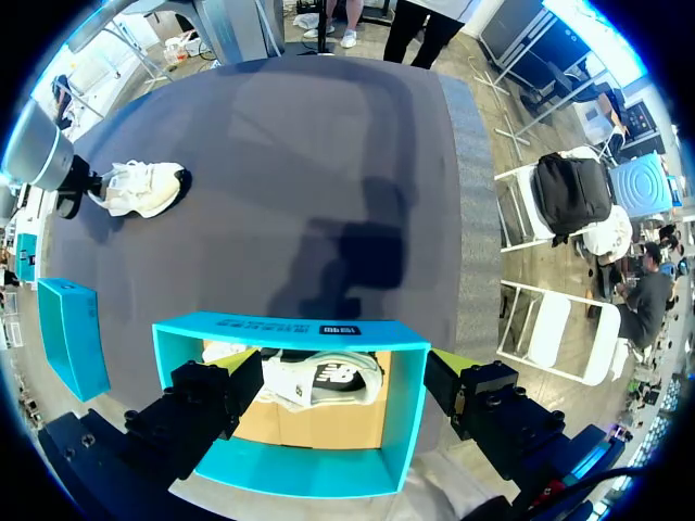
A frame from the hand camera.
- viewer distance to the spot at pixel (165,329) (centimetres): 22.7
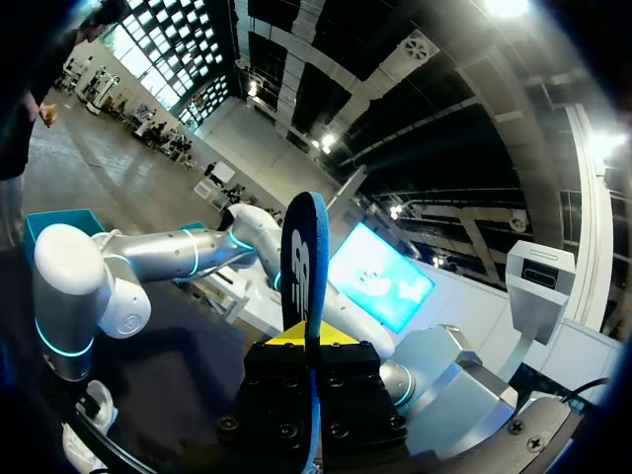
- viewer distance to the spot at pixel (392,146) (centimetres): 558.2
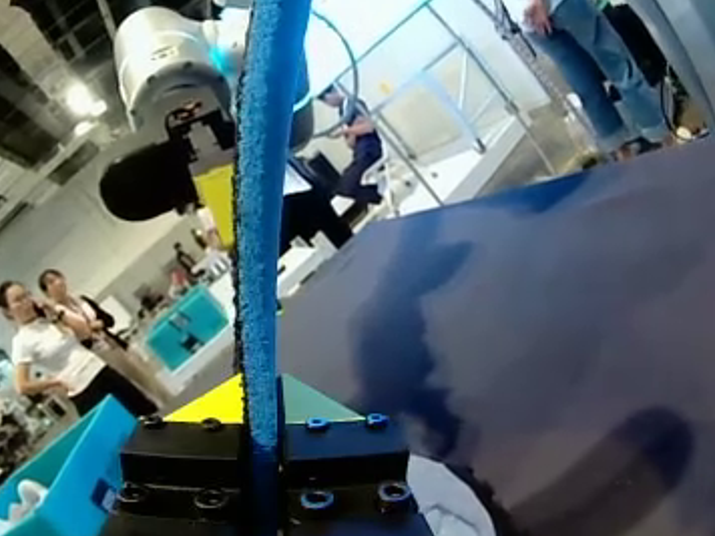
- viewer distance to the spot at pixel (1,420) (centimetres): 542.3
